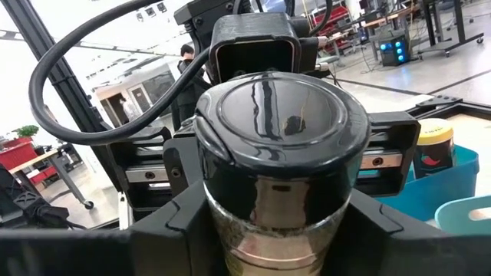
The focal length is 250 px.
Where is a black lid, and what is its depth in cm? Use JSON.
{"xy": [281, 125], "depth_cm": 5.9}
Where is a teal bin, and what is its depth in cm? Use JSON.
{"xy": [449, 186], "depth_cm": 29.4}
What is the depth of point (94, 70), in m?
3.954
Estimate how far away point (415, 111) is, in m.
0.565
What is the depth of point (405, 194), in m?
0.297
